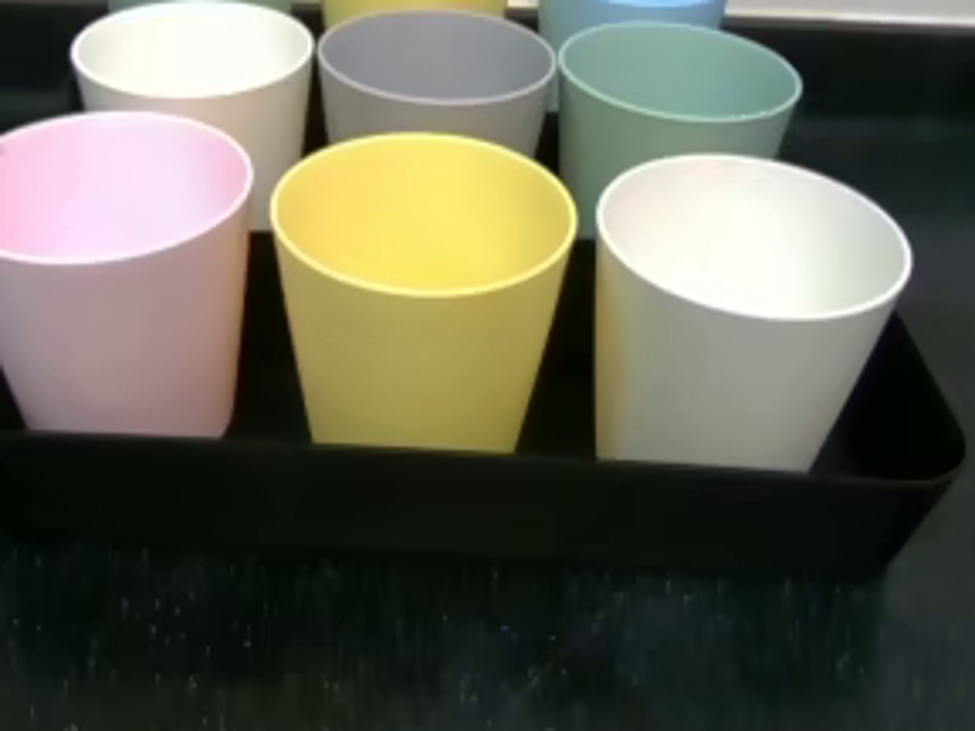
(1) What's the 3D distance the black tray at (262,489) to the white cup at (753,252), in mm? A rough figure will do. Say it as you would aloud.
Solution: one hundred forty-five millimetres
(2) Hey, how wide's the yellow cup at (421,218), in mm? A rough figure will do. Say it as you would aloud.
Solution: sixty-five millimetres
(3) What width must the gripper clear to close on the white cup at (753,252), in mm? A rough figure will do. Say it as you would aloud.
Solution: sixty-five millimetres
(4) What's the camera depth reading for the white cup at (753,252), in mm? A rough figure will do. Say it as you would aloud.
Solution: two hundred ninety-eight millimetres
